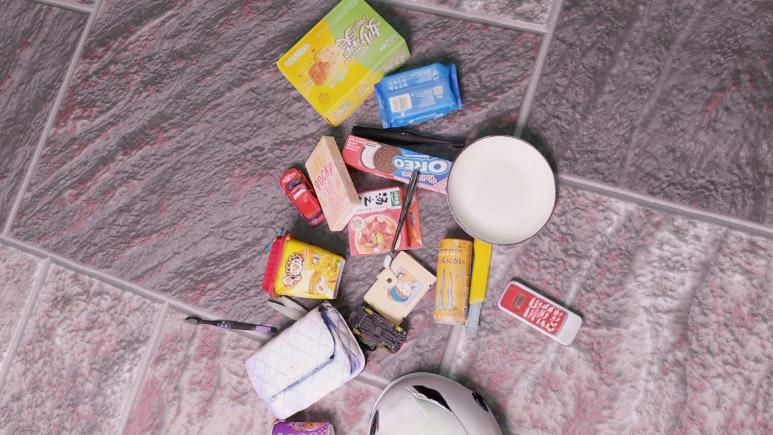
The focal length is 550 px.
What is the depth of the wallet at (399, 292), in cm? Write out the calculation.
Endpoints: (418, 262), (377, 312)
Physical size ~ 11.6 cm
Size in the image = sqrt((418 - 377)**2 + (312 - 262)**2) = 65 px
Distance = focal length * physical size / size in the image = 550 * 11.6 / 65 = 98.2 cm
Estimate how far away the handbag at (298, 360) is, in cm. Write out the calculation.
Endpoints: (257, 393), (351, 331)
Physical size ~ 19.5 cm
Size in the image = sqrt((351 - 257)**2 + (393 - 331)**2) = 113 px
Distance = focal length * physical size / size in the image = 550 * 19.5 / 113 = 94.9 cm
